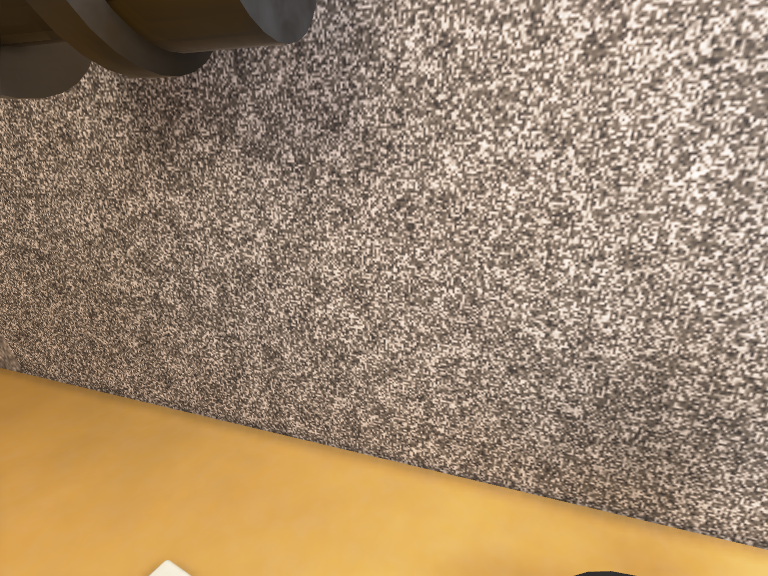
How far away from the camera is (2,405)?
1209 mm

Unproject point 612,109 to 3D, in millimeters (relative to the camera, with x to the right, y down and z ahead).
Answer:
(367, -287, 637)

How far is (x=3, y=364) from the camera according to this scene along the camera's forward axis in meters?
1.409

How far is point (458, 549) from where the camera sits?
2.535 feet

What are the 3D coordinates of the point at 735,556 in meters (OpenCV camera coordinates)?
(0.675, 0.516, 0.761)

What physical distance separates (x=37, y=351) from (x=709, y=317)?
1.840 m

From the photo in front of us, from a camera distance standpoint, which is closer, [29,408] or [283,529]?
[283,529]

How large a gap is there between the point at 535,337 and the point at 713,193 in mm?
369

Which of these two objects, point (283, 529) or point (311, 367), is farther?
point (311, 367)

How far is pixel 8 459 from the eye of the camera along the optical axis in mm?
996

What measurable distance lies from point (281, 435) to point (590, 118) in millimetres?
1019

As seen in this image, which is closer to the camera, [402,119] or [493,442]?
[402,119]

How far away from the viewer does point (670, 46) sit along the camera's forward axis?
1.940 ft

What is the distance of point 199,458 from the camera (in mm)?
1001

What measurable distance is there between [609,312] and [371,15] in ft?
2.256

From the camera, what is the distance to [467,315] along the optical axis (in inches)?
32.20

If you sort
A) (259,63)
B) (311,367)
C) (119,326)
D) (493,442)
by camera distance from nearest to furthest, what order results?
(259,63) < (493,442) < (311,367) < (119,326)

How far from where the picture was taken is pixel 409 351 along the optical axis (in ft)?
2.906

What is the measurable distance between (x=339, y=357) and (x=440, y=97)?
0.599 m

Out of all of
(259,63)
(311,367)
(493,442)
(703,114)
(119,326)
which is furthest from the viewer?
(119,326)

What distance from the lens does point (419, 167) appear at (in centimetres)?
75.7

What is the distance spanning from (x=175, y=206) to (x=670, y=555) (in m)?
1.292

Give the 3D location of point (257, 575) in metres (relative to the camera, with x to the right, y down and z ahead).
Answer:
(-0.231, 0.525, 0.724)
